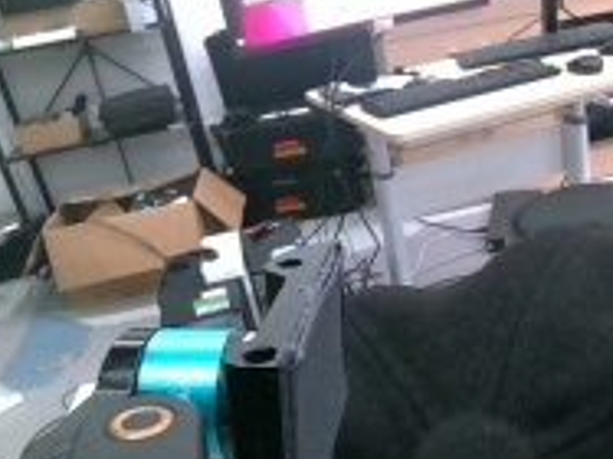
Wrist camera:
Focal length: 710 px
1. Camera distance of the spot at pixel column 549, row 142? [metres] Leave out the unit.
1.93
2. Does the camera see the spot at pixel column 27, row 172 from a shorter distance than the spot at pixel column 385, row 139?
Nope.
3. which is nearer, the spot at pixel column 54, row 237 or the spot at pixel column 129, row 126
spot at pixel column 54, row 237
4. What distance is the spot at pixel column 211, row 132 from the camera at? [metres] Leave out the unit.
2.81
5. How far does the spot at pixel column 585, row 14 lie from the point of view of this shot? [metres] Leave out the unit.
2.46
